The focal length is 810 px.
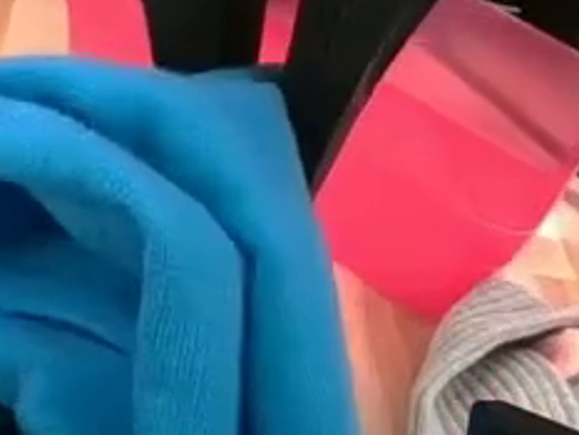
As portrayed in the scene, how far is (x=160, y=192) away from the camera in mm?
90

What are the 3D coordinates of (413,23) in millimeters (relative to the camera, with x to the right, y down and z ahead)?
(17, -27, 121)

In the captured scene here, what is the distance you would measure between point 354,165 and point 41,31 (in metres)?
0.21

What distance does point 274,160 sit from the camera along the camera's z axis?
10.3 centimetres

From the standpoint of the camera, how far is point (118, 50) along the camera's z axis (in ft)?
1.31

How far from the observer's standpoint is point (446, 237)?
0.36 m

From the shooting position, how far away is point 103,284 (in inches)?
3.90

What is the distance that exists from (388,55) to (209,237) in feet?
0.16

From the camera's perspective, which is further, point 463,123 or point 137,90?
point 463,123

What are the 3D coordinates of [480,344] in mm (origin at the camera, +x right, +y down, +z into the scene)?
(69, 47, 303)

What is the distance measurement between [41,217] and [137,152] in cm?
1.6

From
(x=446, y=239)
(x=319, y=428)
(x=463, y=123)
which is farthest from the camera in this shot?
(x=463, y=123)

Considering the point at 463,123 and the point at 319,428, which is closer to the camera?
the point at 319,428

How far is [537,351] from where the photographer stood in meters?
0.33

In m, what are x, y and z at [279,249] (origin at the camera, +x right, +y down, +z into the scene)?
(-0.001, 0.004, 0.095)

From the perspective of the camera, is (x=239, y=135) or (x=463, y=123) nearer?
(x=239, y=135)

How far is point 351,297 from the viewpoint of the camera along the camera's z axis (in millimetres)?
379

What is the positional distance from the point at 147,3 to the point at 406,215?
0.25 meters

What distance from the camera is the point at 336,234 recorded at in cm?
38.5

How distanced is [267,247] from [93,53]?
0.34 metres

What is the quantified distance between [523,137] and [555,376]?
20.2 centimetres

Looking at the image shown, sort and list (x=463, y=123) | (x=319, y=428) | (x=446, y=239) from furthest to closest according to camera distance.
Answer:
(x=463, y=123) → (x=446, y=239) → (x=319, y=428)

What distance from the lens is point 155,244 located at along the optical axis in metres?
0.09
